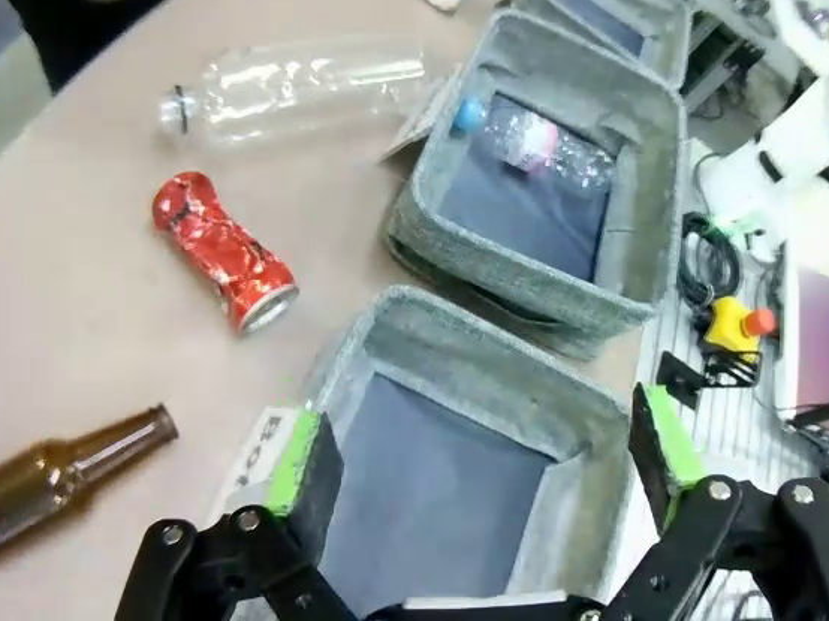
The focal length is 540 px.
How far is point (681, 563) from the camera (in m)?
0.081
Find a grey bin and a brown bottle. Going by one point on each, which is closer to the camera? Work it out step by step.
Grey bin: at (555, 313), depth ≈ 42.3 cm
Brown bottle: at (44, 482), depth ≈ 23.4 cm
Comparison: 23.4 < 42.3
Closer: brown bottle
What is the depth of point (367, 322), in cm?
33.9
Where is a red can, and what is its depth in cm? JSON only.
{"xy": [256, 283], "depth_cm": 34.6}
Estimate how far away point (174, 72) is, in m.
0.435
